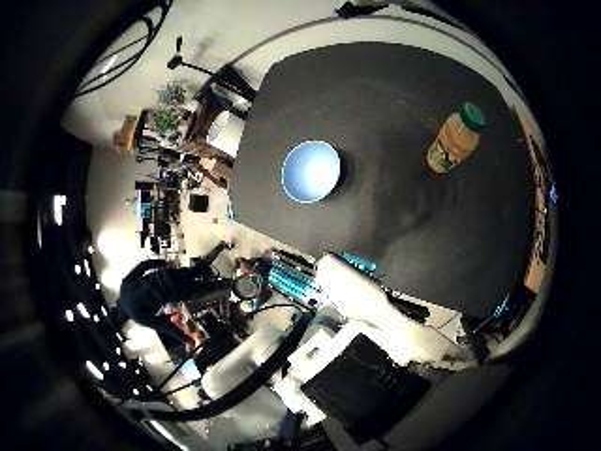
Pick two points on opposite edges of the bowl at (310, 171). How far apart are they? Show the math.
True size ~ 16.6 cm
Edge pixels: (280, 172), (340, 172)
Size in the image = 340 - 280 = 60 px
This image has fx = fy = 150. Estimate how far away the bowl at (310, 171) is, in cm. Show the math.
Depth = focal length * true size / size in the image = 150 * 16.6 / 60 = 41.5 cm
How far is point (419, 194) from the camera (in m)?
0.286
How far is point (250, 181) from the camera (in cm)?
57.0
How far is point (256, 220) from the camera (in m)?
0.545
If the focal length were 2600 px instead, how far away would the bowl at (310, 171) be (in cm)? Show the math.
Depth = focal length * true size / size in the image = 2600 * 16.6 / 60 = 719.3 cm
